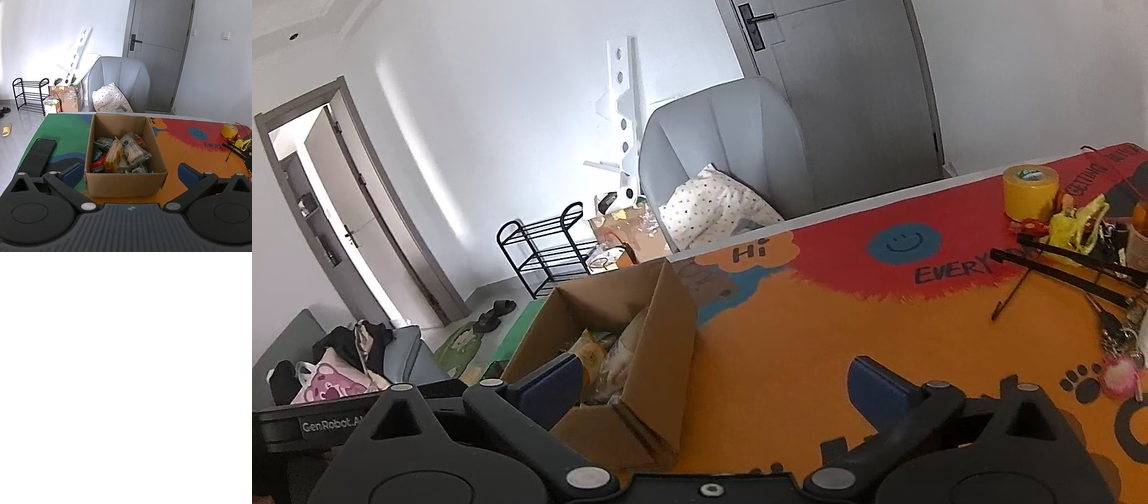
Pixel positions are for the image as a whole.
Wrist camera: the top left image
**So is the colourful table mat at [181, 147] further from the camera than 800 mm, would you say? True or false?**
False.

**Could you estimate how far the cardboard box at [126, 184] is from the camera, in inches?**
Maybe 10.1 in.

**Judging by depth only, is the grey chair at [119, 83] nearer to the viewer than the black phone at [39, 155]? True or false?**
False.

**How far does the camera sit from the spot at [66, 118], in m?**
That's 0.541 m.

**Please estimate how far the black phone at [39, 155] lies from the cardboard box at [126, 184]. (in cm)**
Just about 26.6 cm.

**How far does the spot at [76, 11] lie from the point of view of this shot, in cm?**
The spot at [76, 11] sits about 135.7 cm away.

